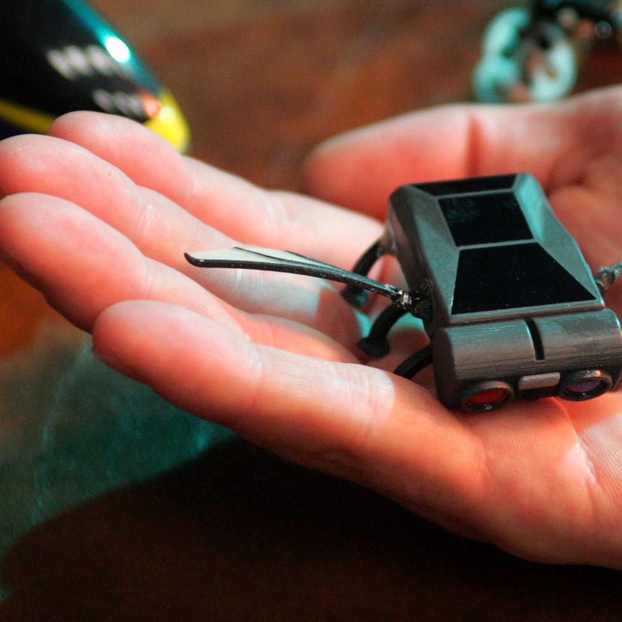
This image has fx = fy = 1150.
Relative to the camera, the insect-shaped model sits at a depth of 21 centimeters.
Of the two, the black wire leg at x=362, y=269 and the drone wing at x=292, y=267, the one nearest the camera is the drone wing.
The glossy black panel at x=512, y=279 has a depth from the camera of 21 centimeters.
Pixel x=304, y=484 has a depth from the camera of 22 centimeters.
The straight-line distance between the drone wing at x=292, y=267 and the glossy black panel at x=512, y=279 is 4 centimeters.
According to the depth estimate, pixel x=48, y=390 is 23 centimeters from the camera.
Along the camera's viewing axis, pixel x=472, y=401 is 20 centimeters out.
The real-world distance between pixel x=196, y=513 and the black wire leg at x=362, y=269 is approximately 6 centimeters.
